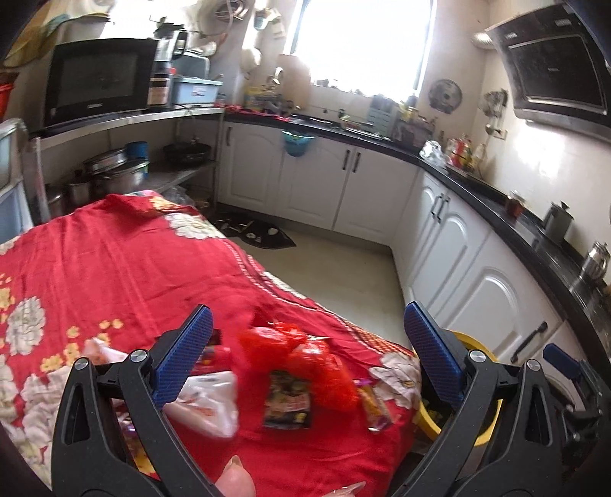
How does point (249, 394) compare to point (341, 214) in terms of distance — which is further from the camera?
point (341, 214)

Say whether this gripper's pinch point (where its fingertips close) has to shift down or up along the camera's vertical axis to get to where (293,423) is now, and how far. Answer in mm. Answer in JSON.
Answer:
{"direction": "down", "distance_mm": 144}

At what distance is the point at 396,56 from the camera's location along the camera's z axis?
139.1 cm

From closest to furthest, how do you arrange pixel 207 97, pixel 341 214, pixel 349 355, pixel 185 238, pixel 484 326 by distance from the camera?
1. pixel 349 355
2. pixel 185 238
3. pixel 484 326
4. pixel 207 97
5. pixel 341 214

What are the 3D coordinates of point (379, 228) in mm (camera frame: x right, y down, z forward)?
(492, -97, 1523)

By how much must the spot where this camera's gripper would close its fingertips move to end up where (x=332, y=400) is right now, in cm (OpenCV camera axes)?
(2.8, 12.8, 7.3)

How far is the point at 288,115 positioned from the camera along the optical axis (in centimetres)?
138.8

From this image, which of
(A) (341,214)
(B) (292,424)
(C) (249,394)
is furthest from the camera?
(A) (341,214)

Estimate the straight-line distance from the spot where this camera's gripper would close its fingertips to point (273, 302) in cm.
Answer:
22.4

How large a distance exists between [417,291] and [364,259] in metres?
0.577

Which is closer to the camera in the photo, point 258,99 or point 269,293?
point 269,293

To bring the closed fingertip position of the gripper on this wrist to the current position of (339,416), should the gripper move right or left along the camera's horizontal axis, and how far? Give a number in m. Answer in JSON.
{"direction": "right", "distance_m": 0.038}

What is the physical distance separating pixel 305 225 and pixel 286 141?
0.594 metres

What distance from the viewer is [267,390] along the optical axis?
0.730ft

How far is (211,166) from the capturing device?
1.361 meters

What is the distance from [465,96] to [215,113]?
1931 millimetres

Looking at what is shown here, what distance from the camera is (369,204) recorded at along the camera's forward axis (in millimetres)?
1451

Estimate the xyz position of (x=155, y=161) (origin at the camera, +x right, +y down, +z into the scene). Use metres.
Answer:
(-0.944, -0.511, 1.195)

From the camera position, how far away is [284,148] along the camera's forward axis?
1.343 metres

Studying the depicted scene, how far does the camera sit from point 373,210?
1467 millimetres

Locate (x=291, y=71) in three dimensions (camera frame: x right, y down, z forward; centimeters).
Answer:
(-11.4, -135.7, 150.2)

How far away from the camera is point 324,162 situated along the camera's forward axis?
1356 mm

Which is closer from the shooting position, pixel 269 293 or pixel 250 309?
pixel 250 309

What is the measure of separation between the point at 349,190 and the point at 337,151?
0.257 meters

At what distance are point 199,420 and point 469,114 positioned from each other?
7.528 ft

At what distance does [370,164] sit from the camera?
1.314m

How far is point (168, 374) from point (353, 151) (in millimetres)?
1404
